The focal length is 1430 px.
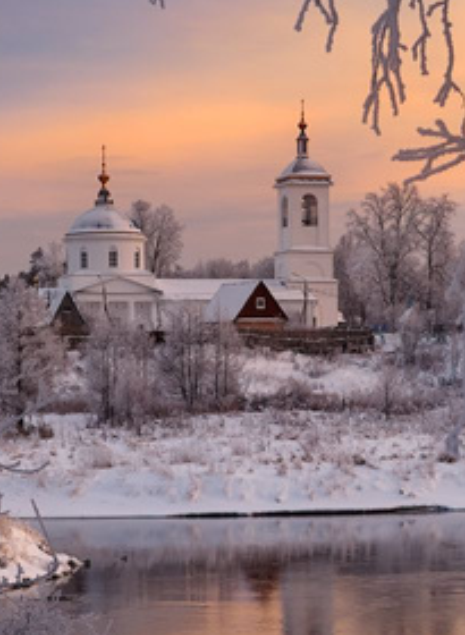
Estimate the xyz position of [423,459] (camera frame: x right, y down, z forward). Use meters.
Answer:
(4.19, 3.12, 31.46)

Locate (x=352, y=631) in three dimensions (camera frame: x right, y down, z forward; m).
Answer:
(1.35, 3.53, 16.06)

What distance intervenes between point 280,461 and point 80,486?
4.48 meters

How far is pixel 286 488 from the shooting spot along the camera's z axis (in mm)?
29213

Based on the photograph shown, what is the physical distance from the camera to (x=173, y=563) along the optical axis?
21432mm

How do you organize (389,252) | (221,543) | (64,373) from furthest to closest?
1. (389,252)
2. (64,373)
3. (221,543)

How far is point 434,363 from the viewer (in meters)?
45.6

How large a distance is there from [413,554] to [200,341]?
1921 cm

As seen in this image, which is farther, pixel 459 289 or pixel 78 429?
pixel 78 429

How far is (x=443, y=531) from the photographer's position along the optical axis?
24877 millimetres

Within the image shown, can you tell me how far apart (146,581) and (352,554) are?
13.8ft

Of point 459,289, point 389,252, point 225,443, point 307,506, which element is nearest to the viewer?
point 459,289

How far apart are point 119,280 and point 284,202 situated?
956 centimetres

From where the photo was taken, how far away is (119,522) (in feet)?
87.9

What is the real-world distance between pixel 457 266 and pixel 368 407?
35.0 m

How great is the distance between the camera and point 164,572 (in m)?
20.4

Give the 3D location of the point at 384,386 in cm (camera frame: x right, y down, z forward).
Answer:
(414, 189, 3901)

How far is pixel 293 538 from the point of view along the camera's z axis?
24431 millimetres

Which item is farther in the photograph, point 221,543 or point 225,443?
point 225,443

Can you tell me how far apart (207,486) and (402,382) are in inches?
511

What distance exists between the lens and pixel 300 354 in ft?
165

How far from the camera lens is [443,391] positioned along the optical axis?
130 feet

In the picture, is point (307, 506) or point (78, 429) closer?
point (307, 506)
